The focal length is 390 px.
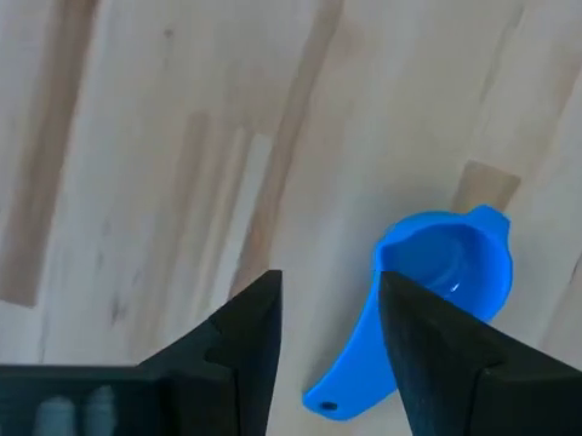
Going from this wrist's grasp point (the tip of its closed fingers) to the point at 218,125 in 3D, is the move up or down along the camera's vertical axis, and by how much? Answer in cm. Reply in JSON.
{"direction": "up", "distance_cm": 6.3}

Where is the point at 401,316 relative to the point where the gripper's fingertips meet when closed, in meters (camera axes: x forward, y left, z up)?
(-0.021, -0.012, -0.002)

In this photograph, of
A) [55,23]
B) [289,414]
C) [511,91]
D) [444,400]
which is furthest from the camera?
[289,414]

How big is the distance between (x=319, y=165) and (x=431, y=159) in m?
0.06

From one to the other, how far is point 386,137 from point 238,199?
78mm

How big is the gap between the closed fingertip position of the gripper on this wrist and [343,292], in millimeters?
99

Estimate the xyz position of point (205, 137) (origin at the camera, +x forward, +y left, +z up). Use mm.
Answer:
(184, 40, 37)

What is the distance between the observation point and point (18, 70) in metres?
0.17

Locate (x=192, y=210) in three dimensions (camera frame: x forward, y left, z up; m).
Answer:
(0.190, 0.047, 0.004)

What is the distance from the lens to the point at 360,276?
0.20 m

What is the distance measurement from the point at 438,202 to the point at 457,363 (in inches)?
5.75

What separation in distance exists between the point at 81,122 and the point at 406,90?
0.15 metres

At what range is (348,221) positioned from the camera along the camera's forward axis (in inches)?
7.77

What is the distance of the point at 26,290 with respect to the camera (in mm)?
191

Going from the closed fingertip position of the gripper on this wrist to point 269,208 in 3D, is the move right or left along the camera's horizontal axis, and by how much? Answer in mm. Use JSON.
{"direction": "left", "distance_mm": 23}

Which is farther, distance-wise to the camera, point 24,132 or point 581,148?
point 581,148

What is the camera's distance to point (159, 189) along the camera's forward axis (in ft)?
0.61

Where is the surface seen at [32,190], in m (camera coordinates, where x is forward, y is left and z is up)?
(0.182, 0.119, 0.013)

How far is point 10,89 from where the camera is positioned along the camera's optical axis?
6.80 inches

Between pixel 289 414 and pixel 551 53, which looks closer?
pixel 551 53

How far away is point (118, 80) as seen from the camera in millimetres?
176

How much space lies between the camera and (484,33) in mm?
184

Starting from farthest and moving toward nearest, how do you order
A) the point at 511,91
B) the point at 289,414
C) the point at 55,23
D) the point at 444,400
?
the point at 289,414 → the point at 511,91 → the point at 55,23 → the point at 444,400

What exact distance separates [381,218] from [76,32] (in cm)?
16.2

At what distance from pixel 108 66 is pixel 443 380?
0.18 m

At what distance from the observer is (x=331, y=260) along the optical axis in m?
0.20

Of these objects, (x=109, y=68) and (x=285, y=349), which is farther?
(x=285, y=349)
